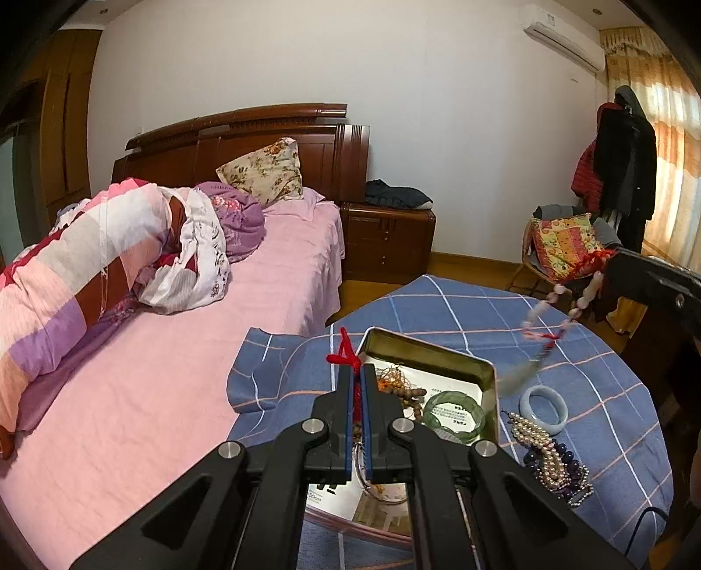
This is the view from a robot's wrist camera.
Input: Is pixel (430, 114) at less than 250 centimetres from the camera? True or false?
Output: True
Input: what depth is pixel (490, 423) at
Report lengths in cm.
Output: 21.1
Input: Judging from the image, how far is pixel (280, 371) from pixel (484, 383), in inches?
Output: 12.7
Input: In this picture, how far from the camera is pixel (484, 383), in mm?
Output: 266
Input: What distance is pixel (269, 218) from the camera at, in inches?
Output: 47.2
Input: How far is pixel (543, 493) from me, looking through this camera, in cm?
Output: 4.1
